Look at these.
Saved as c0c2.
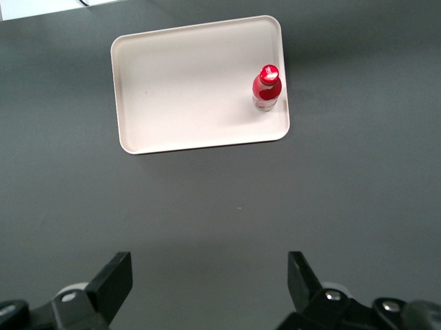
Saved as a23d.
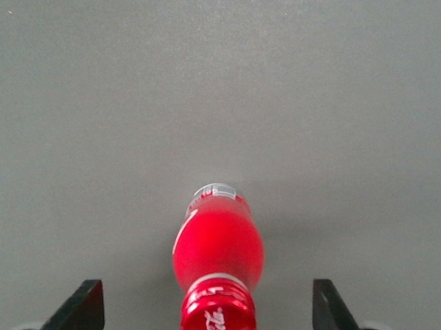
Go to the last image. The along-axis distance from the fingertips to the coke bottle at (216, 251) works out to 1.0 cm.
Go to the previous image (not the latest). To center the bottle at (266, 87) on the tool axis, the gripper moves 7.7 cm to the right and 14.3 cm up.
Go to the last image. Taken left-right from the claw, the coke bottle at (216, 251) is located 0.5 cm to the right.
